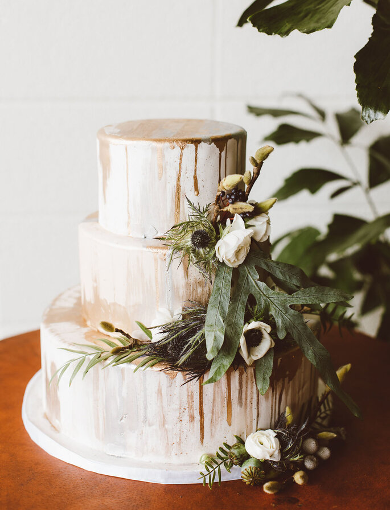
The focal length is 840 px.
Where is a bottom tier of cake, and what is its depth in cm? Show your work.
Position in the image: (157, 399)
Edge pixels: (43, 383), (305, 410)
Span in the image = sqrt((305 - 43)^2 + (410 - 383)^2) = 263 px
Physical span ≈ 26.2 cm
Depth = focal length * physical span / span in the image = 840 * 26.2 / 263 = 83.7 cm
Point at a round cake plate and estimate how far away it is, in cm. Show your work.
Position in the image: (98, 457)
Edge pixels: (21, 416), (237, 479)
Span in the image = sqrt((237 - 21)^2 + (479 - 416)^2) = 225 px
Physical span ≈ 22.7 cm
Depth = focal length * physical span / span in the image = 840 * 22.7 / 225 = 84.7 cm
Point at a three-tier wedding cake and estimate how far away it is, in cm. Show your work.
Position in the image: (146, 293)
Edge pixels: (140, 478), (160, 119)
Span in the image = sqrt((160 - 140)^2 + (478 - 119)^2) = 360 px
Physical span ≈ 35.8 cm
Depth = focal length * physical span / span in the image = 840 * 35.8 / 360 = 83.5 cm
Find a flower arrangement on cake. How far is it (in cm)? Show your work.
Position in the image: (239, 330)
Edge pixels: (220, 182), (279, 487)
Span in the image = sqrt((279 - 220)^2 + (487 - 182)^2) = 311 px
Physical span ≈ 30.0 cm
Depth = focal length * physical span / span in the image = 840 * 30.0 / 311 = 81.0 cm
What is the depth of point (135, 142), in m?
0.823
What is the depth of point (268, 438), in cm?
82.5
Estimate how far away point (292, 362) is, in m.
0.844
